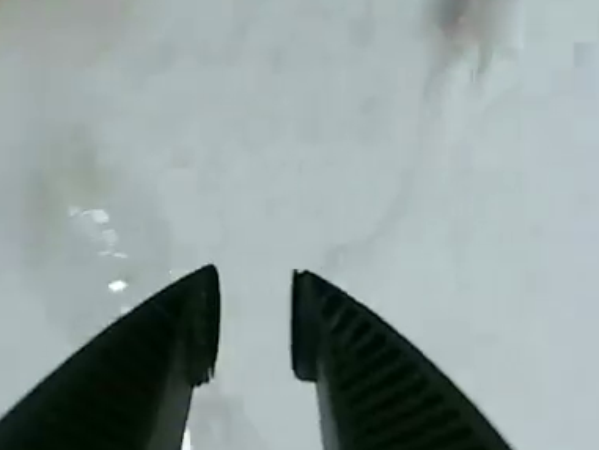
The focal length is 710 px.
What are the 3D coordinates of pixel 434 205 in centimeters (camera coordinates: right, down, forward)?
(4.9, -0.7, 25.6)

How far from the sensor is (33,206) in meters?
0.20

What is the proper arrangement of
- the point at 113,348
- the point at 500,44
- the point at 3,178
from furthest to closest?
1. the point at 500,44
2. the point at 3,178
3. the point at 113,348

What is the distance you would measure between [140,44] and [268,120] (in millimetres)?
45

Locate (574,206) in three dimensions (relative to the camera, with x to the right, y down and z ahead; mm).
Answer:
(111, -7, 288)

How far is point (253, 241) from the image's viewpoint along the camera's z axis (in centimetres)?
22.8

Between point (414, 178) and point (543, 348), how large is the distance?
0.10 meters

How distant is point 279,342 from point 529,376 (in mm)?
116

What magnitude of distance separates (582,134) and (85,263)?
0.20m

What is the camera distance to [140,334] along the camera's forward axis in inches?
4.59

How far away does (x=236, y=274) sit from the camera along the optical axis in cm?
22.8

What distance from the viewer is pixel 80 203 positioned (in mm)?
202

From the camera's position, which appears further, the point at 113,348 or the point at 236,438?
the point at 236,438

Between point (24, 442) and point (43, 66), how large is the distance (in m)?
0.13

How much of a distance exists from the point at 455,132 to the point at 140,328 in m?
0.17

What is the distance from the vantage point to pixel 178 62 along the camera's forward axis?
0.21m

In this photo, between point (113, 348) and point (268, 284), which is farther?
point (268, 284)

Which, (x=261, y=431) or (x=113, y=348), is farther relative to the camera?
(x=261, y=431)

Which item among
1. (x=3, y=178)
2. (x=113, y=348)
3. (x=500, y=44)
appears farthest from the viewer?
(x=500, y=44)

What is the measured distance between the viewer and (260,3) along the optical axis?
215 mm

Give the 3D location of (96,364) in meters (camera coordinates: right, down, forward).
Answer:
(-0.031, 0.021, 0.108)

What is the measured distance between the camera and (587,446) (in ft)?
1.03

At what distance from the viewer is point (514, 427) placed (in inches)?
11.56
